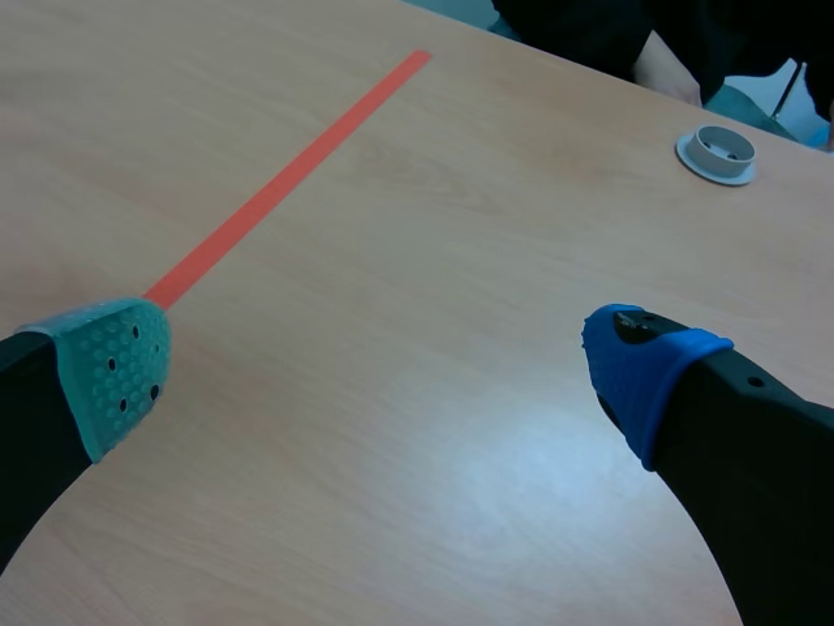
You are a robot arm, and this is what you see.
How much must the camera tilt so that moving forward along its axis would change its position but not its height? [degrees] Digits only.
54

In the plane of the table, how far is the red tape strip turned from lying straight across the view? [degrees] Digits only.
63

